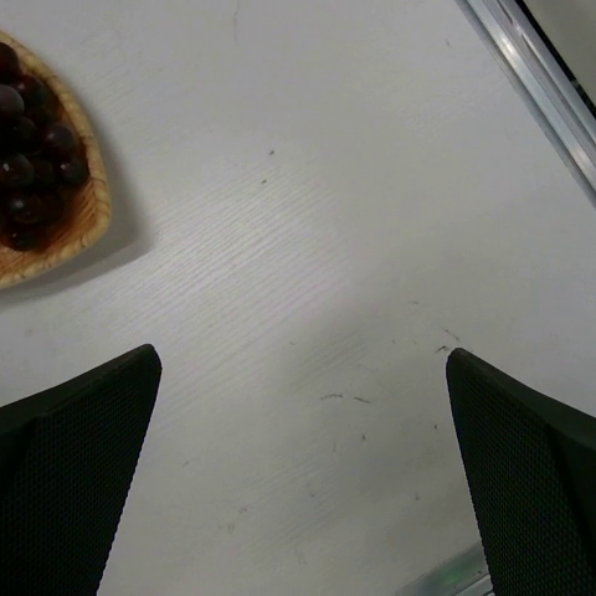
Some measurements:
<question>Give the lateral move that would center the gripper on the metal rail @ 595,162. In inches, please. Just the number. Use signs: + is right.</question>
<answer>+7.9</answer>
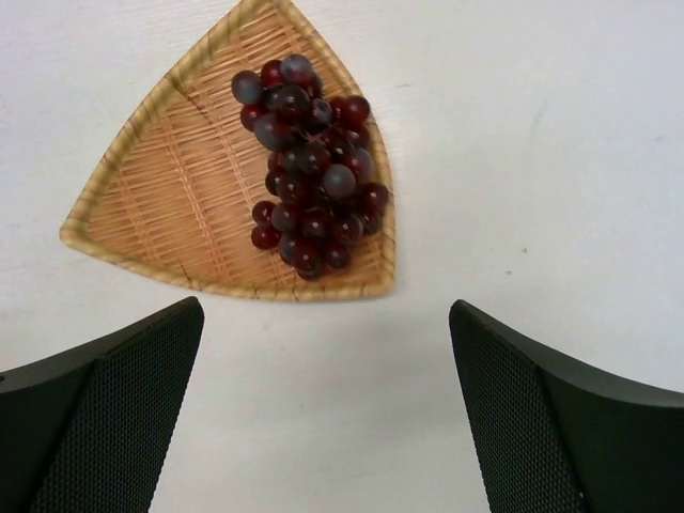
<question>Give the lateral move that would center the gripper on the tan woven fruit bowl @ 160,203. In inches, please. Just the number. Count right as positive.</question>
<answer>-5.1</answer>
